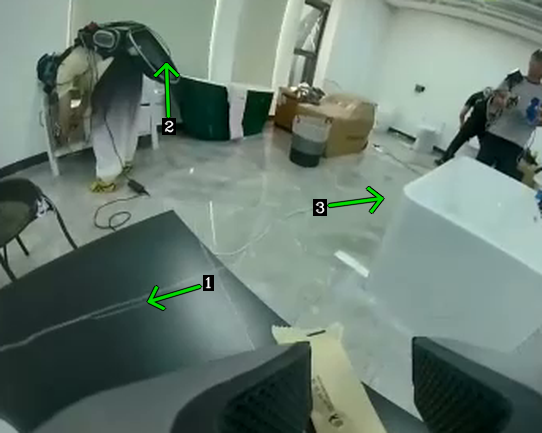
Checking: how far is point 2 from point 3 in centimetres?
Approx. 193 centimetres.
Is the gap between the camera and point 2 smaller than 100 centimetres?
No.
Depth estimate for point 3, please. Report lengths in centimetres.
Approx. 194 centimetres.
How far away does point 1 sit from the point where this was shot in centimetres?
Approx. 19 centimetres.
